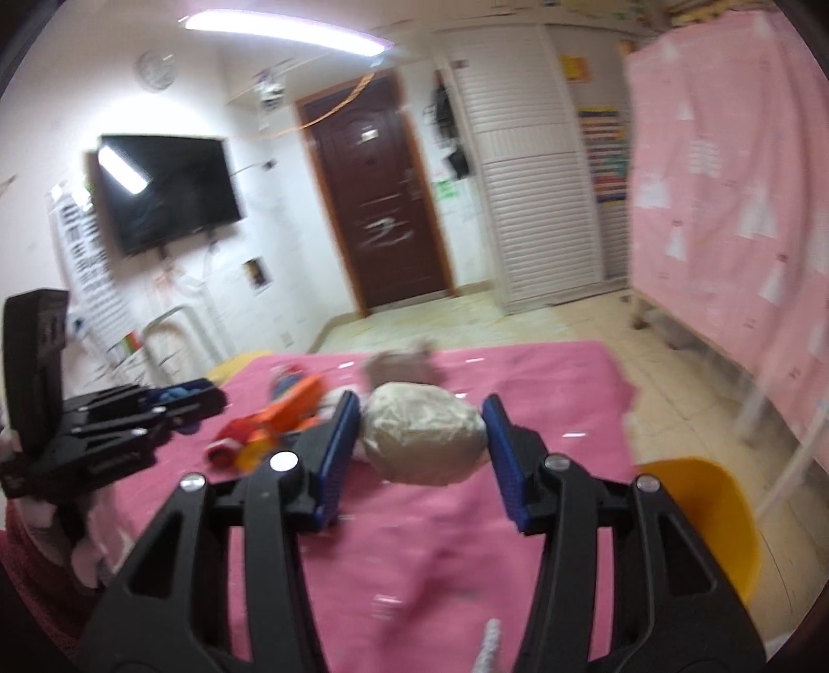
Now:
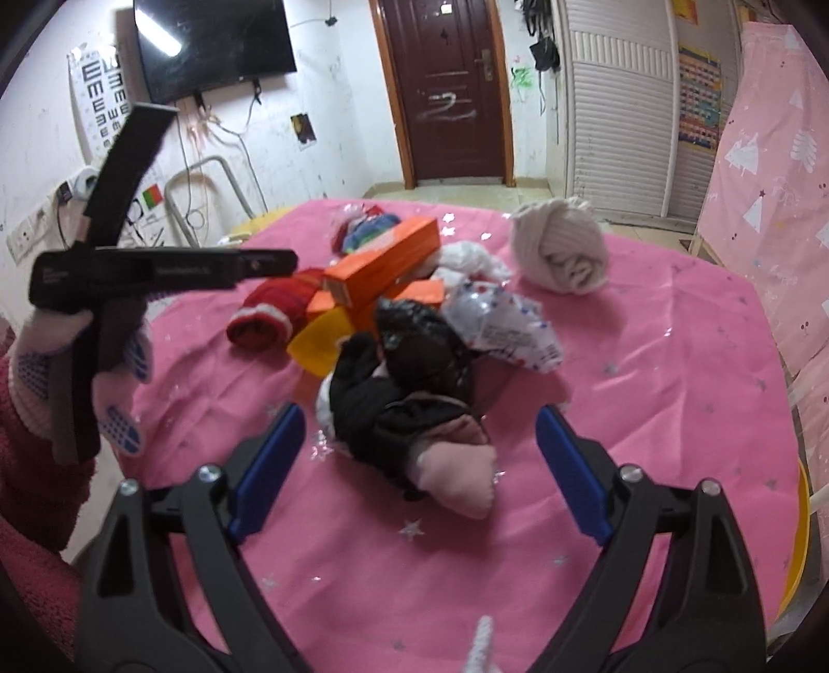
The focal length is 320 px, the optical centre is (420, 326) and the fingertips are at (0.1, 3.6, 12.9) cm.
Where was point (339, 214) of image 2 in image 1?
[272, 372]
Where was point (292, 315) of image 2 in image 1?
[244, 443]
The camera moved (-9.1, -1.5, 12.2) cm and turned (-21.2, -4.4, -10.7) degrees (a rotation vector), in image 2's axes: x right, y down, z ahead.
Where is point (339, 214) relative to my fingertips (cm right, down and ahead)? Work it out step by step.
Match in image 1: (272, 372)
Lens distortion: too large to triangulate
Estimated depth ≈ 29.9 cm
Right of the camera ≈ -8.1 cm
Down from the camera ≈ -11.2 cm
Offset = (right, down, depth) − fingertips = (-8.1, -11.2, 29.9) − (0.1, 3.6, 12.9) = (-8.2, -14.8, 17.0) cm
If I closed now, would that point be between the fingertips? no
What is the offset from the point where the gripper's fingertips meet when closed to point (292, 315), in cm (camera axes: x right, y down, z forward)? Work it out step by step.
Match in image 1: (244, 443)
Lens distortion: too large to triangulate
Estimated depth ≈ 20.9 cm
Right of the camera ≈ -8.8 cm
Down from the camera ≈ -0.8 cm
Offset = (right, down, depth) − fingertips = (-8.8, -0.8, 20.9) − (0.1, 3.6, 12.9) = (-8.9, -4.4, 8.0) cm
If I closed now, would that point be between the fingertips? no
